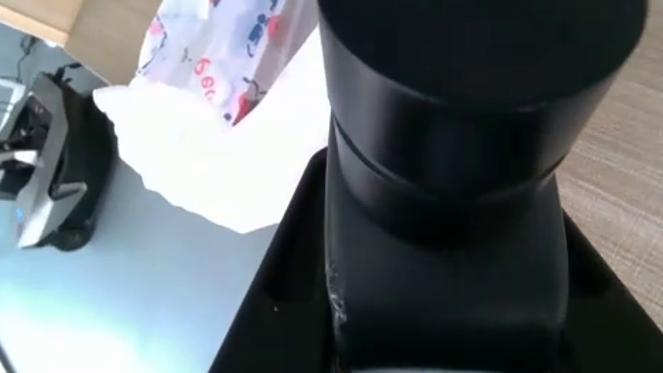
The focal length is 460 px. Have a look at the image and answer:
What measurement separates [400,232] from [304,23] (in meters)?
0.41

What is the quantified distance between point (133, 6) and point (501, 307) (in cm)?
69.8

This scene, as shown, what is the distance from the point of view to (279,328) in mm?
80

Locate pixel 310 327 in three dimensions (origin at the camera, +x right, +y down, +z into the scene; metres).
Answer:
(-0.003, 0.024, 0.080)

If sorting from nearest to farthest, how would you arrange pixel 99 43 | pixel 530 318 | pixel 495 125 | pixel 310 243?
1. pixel 495 125
2. pixel 530 318
3. pixel 310 243
4. pixel 99 43

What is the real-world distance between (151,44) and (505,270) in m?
0.42

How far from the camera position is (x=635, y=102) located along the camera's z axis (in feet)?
0.89

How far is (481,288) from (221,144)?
0.28 metres

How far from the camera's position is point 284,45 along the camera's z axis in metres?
0.46

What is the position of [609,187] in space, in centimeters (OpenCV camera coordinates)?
(17.6, 0.0, 27.5)

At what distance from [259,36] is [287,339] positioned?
0.40m

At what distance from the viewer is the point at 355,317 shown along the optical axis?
0.07 m

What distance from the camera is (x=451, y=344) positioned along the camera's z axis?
71mm

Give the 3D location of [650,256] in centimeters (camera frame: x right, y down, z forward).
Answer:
(19.1, 4.2, 25.8)

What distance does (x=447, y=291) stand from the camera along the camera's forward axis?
2.77 inches

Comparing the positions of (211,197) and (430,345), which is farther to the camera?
(211,197)

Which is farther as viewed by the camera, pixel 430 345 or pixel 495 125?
pixel 430 345

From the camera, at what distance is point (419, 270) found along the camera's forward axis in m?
0.07

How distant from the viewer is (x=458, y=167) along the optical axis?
53 mm

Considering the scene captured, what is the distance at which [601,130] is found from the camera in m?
0.28

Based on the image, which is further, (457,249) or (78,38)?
(78,38)

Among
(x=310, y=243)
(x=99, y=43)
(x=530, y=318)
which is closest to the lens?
(x=530, y=318)

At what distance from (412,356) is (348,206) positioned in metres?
0.03
